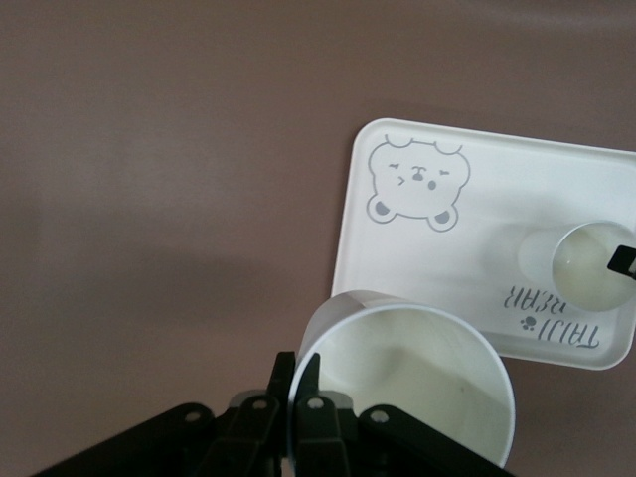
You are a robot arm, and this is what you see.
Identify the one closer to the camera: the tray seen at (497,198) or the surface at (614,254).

surface at (614,254)

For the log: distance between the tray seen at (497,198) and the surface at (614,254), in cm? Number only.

11.1

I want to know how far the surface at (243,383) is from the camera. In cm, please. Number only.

41.8

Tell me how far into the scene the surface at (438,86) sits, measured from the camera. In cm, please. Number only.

38.8

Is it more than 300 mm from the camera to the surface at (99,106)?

yes

